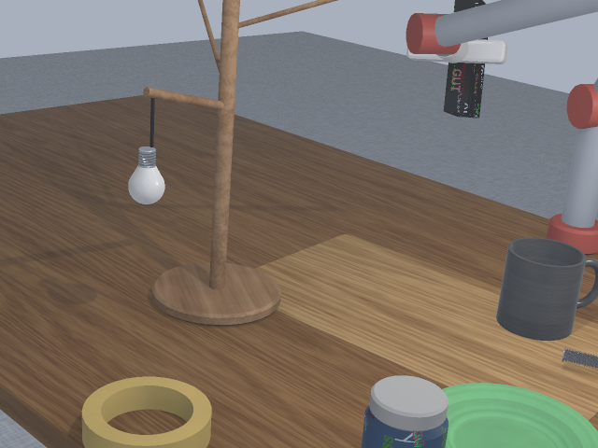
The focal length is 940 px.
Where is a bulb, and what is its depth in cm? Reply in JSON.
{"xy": [147, 178], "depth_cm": 90.1}
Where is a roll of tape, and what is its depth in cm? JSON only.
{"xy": [147, 399], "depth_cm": 82.2}
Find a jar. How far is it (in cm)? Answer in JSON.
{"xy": [405, 414], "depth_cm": 65.8}
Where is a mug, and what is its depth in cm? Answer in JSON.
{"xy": [543, 288], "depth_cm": 98.7}
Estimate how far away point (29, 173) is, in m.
1.399
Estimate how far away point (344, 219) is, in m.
1.315
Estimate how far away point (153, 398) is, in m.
0.822
